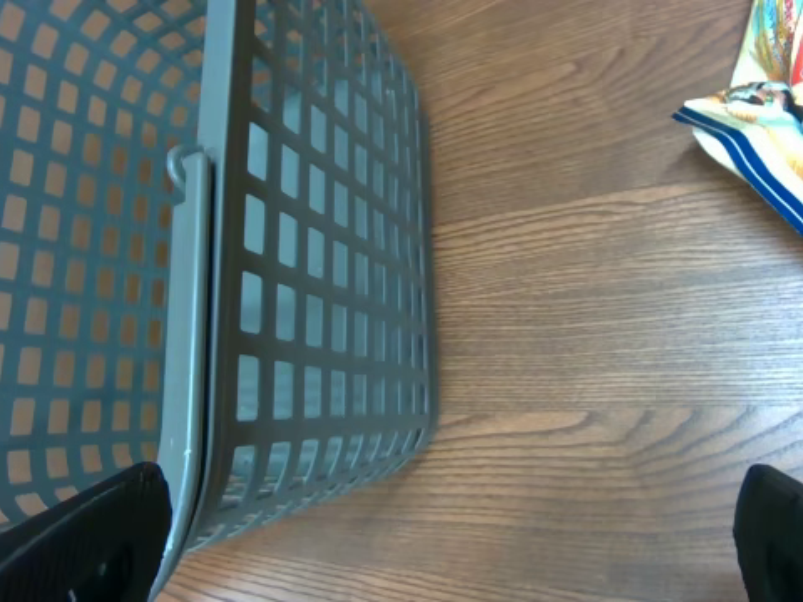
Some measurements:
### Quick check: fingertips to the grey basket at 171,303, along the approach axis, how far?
about 0.102 m

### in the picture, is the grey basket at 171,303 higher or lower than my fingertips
higher

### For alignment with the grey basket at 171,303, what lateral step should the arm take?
left by 0.096 m

